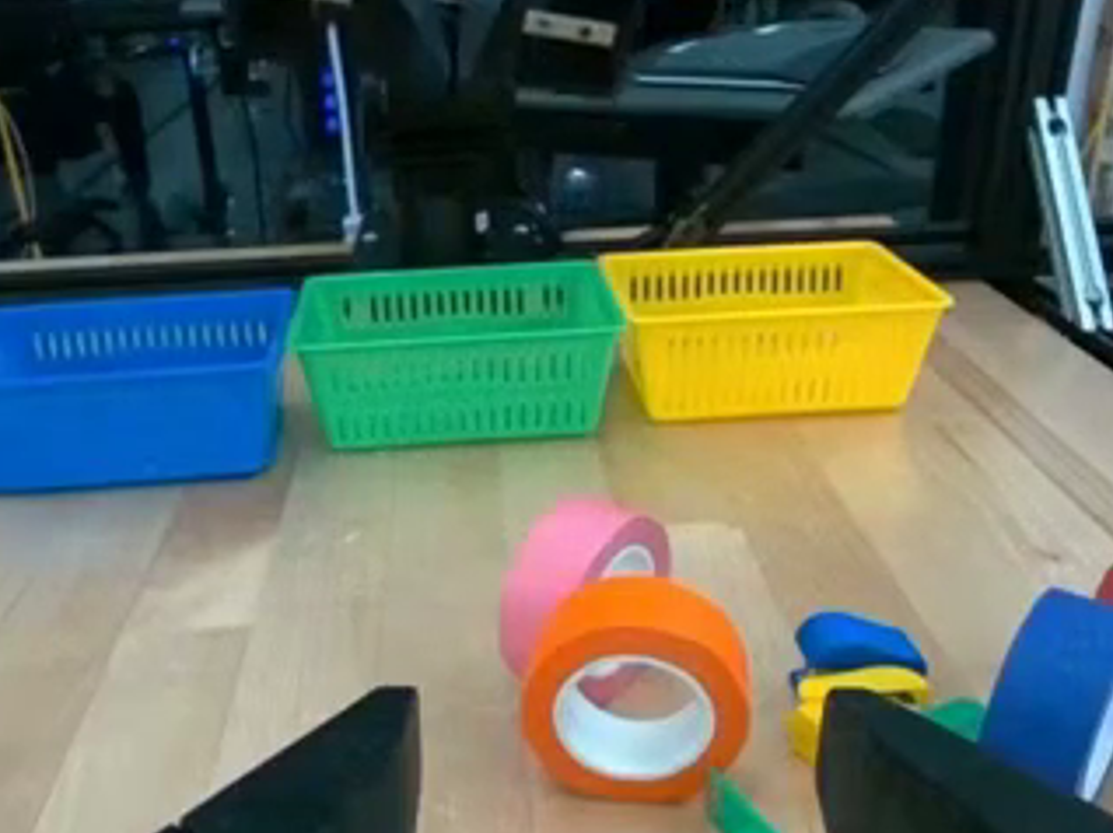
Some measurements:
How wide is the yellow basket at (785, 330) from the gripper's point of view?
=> About 14.2 cm.
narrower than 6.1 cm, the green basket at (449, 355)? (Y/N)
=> N.
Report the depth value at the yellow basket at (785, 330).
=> It's 51.7 cm away.
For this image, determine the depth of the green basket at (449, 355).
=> It's 49.7 cm away.
